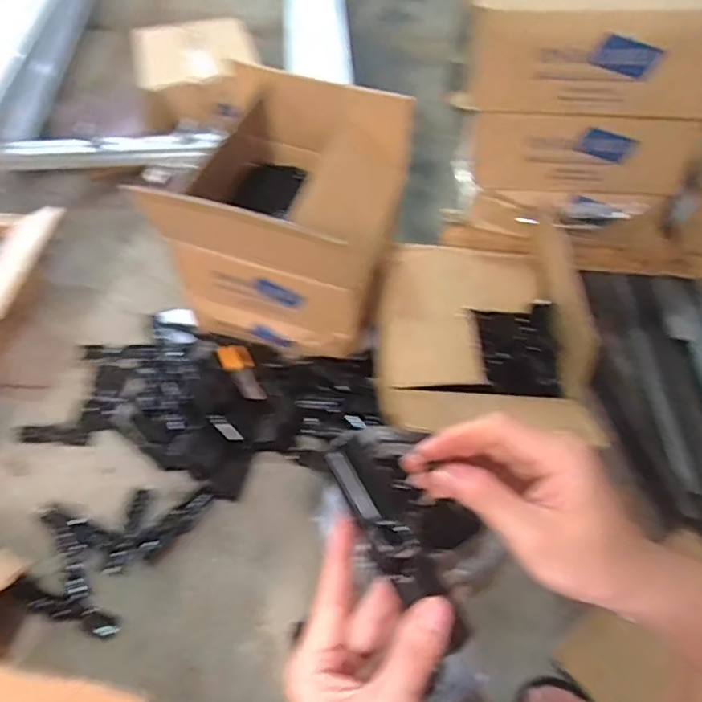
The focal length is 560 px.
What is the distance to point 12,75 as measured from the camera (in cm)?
133.4

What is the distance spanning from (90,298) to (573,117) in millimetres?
906

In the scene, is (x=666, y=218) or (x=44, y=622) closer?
(x=44, y=622)

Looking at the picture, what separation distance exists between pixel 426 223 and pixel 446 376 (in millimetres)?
591

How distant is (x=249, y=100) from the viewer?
911mm

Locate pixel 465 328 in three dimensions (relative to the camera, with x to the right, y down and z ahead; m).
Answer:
(0.186, -0.036, 0.916)

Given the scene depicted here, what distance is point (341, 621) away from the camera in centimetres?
32.0

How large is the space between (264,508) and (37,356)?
20.49 inches

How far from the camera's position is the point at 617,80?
71.8cm

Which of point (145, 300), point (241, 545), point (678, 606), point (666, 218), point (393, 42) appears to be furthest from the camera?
point (393, 42)

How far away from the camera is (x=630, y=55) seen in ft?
2.240

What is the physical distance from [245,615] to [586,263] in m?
0.817

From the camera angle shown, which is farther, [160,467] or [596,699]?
[160,467]

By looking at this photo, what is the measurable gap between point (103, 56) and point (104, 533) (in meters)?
1.453

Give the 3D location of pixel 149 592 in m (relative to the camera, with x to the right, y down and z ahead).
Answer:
(-0.286, 0.343, 0.804)

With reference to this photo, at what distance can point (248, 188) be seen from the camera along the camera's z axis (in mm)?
1029

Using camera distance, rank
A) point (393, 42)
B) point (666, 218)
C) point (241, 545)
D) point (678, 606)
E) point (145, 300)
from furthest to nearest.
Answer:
point (393, 42) → point (145, 300) → point (666, 218) → point (241, 545) → point (678, 606)

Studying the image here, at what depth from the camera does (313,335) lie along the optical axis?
0.937 m

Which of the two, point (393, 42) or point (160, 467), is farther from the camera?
point (393, 42)

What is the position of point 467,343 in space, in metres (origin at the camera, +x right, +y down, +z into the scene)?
(0.185, -0.012, 0.902)

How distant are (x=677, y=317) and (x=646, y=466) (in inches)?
11.55

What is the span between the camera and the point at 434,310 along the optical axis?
941 mm

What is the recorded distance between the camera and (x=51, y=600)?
784 mm
